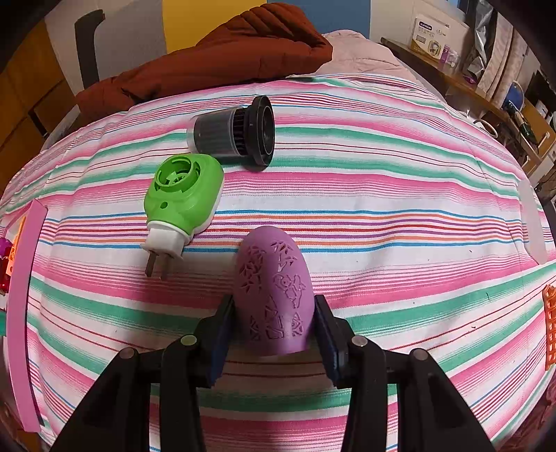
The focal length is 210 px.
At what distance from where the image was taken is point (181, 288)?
12.8 cm

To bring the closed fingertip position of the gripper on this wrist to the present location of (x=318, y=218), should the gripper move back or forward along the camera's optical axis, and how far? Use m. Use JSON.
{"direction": "forward", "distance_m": 0.023}

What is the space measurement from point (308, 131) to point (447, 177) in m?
0.17

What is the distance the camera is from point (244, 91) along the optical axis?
0.755 ft

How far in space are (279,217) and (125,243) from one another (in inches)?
4.91

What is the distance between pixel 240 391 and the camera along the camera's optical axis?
10.1 cm

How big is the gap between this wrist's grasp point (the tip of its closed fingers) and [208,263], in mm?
50

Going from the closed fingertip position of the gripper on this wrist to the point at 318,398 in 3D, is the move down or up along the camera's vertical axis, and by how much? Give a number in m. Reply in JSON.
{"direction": "down", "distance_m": 0.054}

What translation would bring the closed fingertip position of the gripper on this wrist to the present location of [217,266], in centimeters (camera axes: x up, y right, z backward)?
(2.1, -3.7, -0.7)

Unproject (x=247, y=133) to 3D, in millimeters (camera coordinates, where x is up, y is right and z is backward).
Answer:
(77, -18, -137)

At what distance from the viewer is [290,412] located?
9.5 centimetres

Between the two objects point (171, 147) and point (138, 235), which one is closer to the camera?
point (138, 235)

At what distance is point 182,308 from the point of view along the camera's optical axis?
12.3 cm

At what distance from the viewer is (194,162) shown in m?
0.13

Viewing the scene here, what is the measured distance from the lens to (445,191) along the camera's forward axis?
0.16m

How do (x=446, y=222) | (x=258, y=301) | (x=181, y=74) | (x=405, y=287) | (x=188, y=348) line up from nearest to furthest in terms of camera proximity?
1. (x=188, y=348)
2. (x=258, y=301)
3. (x=405, y=287)
4. (x=446, y=222)
5. (x=181, y=74)

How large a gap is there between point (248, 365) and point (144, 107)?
36.1cm

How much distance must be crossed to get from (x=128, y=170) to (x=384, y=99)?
0.35 metres

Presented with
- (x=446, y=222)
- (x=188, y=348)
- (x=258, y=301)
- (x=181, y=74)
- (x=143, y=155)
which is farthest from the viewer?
(x=181, y=74)

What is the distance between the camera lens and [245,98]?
22.4 cm

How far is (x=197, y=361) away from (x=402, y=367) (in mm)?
82

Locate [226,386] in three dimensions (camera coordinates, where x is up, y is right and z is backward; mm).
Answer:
(-84, -28, -102)

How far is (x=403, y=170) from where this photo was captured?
0.567 feet

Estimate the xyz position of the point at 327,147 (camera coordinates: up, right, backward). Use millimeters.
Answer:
(90, 51, -184)

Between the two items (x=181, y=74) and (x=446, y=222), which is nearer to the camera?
(x=446, y=222)

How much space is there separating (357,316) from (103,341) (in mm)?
180

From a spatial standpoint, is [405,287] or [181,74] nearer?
[405,287]
